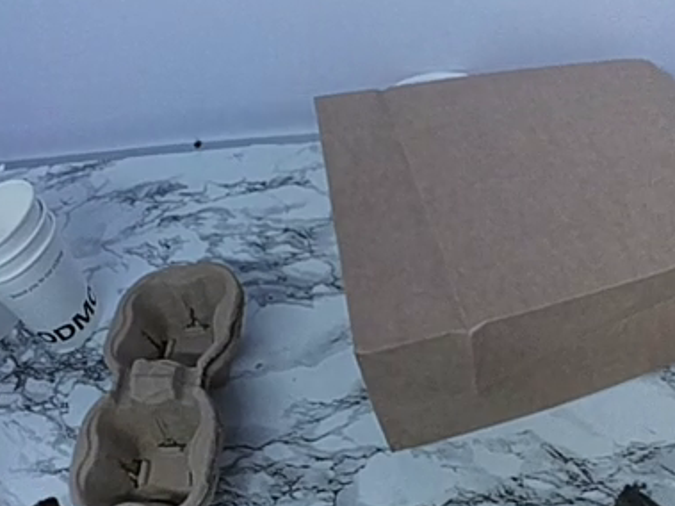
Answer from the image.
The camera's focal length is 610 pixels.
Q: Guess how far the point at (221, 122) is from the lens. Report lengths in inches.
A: about 28.1 in
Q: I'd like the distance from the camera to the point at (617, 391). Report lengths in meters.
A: about 0.379 m
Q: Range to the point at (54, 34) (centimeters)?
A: about 66.3 cm
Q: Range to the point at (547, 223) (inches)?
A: about 13.3 in
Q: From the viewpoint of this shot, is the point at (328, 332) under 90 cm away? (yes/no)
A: yes
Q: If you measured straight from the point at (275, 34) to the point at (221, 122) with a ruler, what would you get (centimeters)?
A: about 14.4 cm
